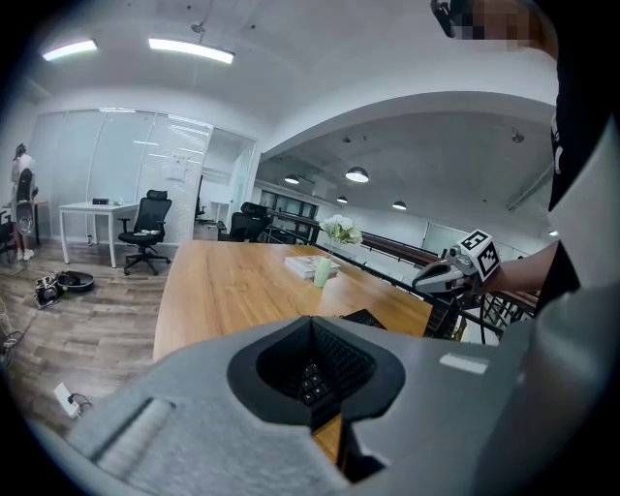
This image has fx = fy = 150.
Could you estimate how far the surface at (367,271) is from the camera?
104 centimeters

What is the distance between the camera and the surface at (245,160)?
292 centimeters

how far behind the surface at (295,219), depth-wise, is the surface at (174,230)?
40 centimeters

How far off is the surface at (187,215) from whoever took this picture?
226 centimeters

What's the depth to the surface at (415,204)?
476 centimeters

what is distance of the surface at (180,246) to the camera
60 centimeters

